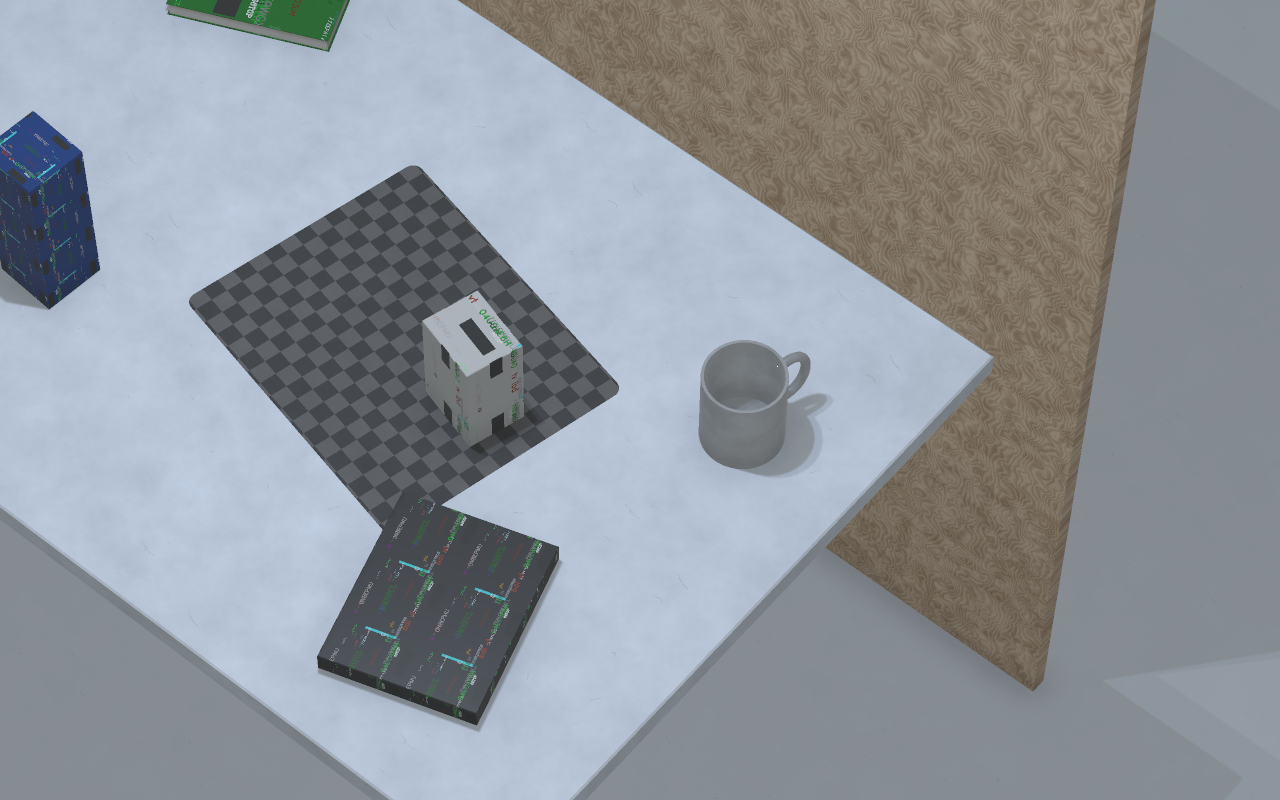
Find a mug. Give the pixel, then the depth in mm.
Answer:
[746,402], 4437 mm

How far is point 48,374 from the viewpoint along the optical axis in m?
4.452

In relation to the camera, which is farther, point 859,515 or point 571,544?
point 859,515

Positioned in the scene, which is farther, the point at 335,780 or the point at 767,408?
the point at 335,780

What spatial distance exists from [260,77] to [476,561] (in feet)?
2.079

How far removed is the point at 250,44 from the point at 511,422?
1.762ft

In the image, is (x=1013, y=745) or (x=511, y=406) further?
(x=1013, y=745)

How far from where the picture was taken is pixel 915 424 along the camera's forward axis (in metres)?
4.430

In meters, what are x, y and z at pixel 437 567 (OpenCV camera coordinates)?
(-0.190, 0.157, 4.308)

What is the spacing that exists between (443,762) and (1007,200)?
33.65 inches

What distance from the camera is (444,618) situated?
168.40 inches

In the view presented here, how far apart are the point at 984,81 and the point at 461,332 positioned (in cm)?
58.1

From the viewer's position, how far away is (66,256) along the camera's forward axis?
4.456m

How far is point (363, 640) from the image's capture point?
4263 millimetres

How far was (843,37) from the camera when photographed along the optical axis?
181.02 inches

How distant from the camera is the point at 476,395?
4.345m

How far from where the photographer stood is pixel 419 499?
4.350 metres

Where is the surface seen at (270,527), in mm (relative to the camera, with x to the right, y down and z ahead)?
(-351, 121, 4358)
